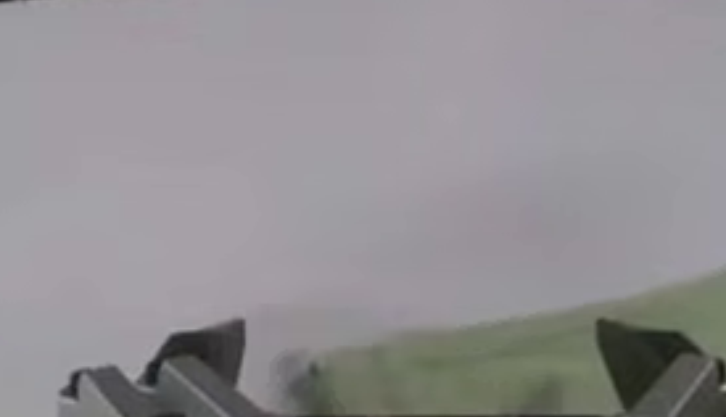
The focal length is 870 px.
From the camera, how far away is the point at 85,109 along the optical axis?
1.089 feet

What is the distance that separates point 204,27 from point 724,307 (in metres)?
0.242

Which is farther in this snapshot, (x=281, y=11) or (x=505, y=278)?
(x=281, y=11)

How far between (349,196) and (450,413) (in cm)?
9.1

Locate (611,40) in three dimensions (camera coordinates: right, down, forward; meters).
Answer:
(0.112, -0.076, 0.385)

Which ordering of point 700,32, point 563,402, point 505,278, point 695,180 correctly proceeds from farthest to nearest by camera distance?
point 700,32
point 695,180
point 505,278
point 563,402

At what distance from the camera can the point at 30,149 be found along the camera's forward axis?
0.314 metres

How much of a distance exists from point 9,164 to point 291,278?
4.50 inches

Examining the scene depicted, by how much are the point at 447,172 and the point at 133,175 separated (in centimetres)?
11.1

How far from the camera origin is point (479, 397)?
9.40 inches

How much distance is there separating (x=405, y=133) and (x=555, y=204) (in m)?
0.064

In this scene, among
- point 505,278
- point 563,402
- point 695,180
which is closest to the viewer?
point 563,402

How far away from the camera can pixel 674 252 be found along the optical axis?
0.931 feet

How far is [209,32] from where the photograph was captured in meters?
0.378

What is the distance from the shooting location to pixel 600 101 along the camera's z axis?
348 millimetres

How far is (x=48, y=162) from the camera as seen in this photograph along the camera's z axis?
308 mm

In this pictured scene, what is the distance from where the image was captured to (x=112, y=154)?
1.027 ft

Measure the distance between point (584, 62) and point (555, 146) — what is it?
0.066m

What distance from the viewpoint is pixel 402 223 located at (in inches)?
11.46

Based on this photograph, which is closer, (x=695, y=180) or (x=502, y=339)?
(x=502, y=339)

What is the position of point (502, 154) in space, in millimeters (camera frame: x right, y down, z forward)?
(52, -20, 320)

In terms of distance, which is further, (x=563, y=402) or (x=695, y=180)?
(x=695, y=180)

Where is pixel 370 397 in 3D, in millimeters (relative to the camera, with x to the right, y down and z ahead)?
(2, 50, 237)
